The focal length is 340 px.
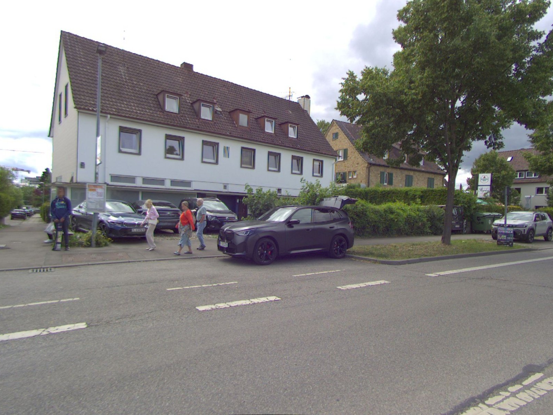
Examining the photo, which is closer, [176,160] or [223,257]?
[223,257]

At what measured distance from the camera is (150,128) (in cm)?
2032

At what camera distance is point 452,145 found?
14.4 m

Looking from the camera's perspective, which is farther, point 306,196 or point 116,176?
point 116,176

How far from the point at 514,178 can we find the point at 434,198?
44.3m

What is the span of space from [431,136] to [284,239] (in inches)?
333

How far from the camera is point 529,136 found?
83.5 ft

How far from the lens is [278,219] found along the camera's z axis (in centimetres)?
997

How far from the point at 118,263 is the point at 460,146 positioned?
14.4 meters

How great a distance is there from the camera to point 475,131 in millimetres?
15970

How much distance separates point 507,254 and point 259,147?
57.5ft

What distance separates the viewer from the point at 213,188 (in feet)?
73.2

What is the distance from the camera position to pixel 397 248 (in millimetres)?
12684

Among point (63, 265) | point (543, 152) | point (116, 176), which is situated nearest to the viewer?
point (63, 265)

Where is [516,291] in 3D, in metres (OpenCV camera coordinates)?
(4.60, 1.54, 6.61)

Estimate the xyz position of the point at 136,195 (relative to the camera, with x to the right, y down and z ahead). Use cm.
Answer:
(-802, -68, 1939)

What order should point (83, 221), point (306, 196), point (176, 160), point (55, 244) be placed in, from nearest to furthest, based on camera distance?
point (55, 244) < point (83, 221) < point (306, 196) < point (176, 160)

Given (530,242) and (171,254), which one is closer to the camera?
(171,254)

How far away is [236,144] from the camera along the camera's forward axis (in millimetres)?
24411

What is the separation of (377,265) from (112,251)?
7.61 metres

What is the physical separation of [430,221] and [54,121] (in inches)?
1030

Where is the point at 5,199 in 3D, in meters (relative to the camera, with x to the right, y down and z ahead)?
(-22.24, -0.66, 27.53)

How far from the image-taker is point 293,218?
997cm
